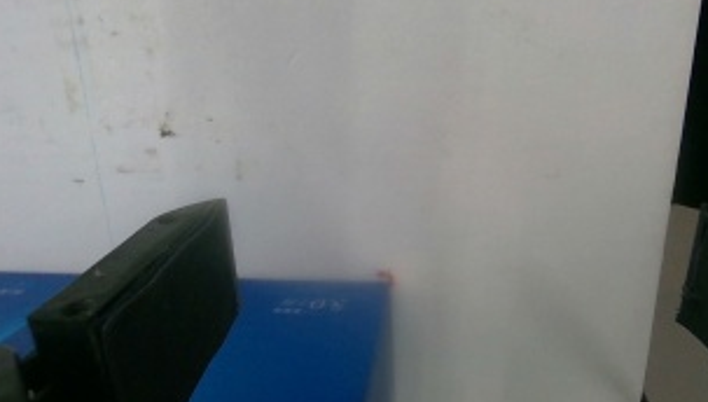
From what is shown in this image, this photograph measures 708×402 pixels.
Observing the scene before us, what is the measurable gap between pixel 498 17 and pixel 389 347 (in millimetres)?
172

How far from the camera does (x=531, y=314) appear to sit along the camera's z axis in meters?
0.26

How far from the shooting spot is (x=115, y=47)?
0.26 meters

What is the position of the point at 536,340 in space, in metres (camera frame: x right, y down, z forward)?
(0.099, 0.076, 0.265)

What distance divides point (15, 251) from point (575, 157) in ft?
1.00

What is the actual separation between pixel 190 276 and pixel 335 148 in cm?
17.4

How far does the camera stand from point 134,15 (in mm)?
252

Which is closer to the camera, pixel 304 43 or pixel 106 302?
pixel 106 302

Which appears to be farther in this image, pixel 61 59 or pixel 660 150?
pixel 61 59

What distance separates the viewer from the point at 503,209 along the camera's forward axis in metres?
0.25

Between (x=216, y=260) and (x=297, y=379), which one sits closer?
(x=216, y=260)

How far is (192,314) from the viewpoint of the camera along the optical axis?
8.6cm

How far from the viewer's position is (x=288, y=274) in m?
0.28

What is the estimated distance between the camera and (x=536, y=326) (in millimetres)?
263

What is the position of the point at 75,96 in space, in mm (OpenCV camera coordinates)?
(-138, -52, 268)

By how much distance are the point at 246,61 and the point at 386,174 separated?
0.09 m

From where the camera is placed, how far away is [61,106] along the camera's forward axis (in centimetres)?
27.1

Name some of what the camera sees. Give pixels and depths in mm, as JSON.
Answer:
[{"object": "white sheet", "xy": [440, 101], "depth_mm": 240}, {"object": "blue box", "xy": [262, 393], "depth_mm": 188}]
